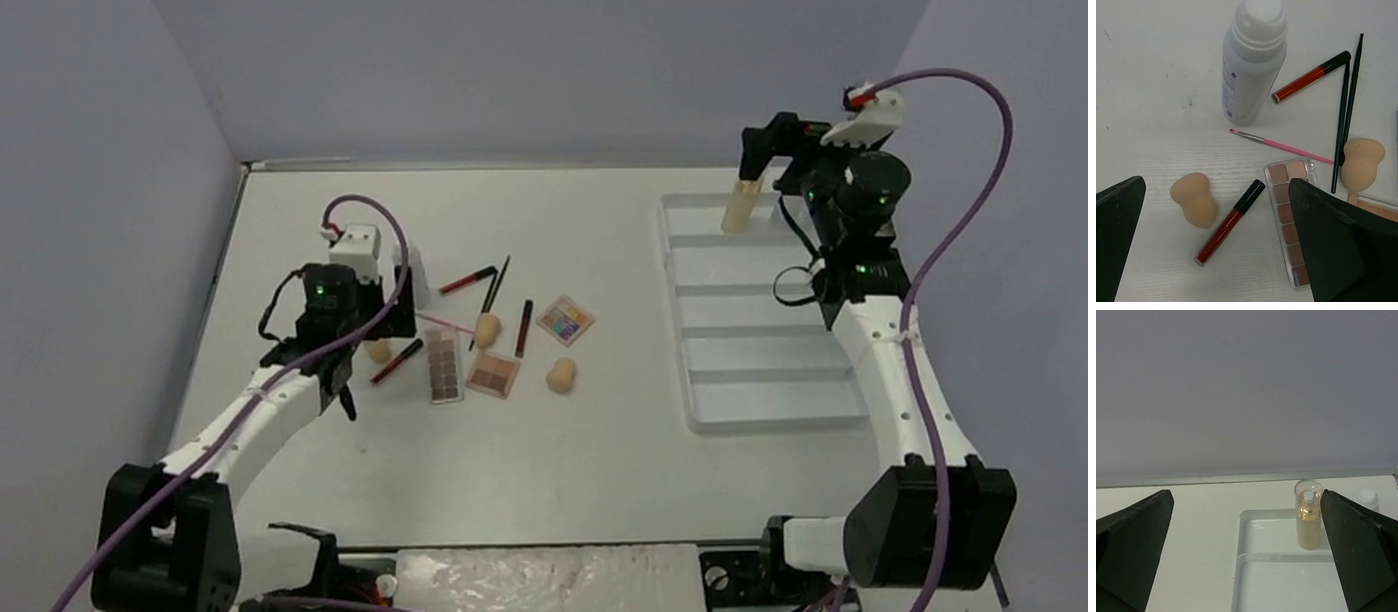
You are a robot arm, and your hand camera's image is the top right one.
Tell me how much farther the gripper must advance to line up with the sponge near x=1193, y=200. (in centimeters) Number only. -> 3.2
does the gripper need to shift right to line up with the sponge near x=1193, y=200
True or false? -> false
